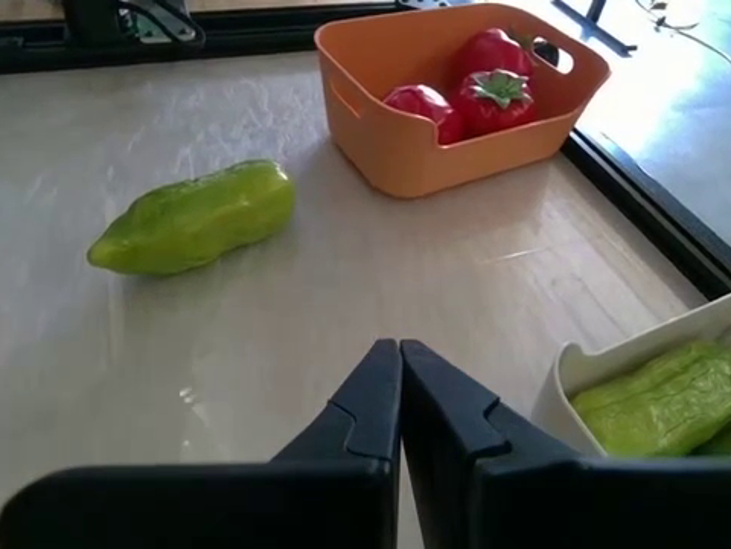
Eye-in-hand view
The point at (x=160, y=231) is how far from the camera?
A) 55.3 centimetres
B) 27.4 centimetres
B
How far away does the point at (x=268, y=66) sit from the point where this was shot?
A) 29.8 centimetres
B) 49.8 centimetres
B
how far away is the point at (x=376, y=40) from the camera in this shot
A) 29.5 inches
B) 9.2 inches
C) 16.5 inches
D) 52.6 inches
C
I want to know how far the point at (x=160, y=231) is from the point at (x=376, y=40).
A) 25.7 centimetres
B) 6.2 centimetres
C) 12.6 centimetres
A
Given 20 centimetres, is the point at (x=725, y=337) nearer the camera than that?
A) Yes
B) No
B
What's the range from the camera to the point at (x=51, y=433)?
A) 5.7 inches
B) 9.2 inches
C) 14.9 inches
B
